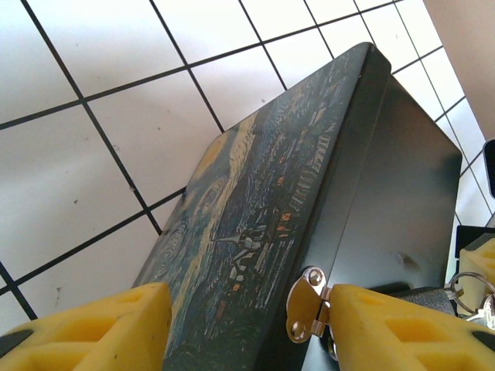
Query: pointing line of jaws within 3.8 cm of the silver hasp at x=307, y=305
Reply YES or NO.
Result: YES
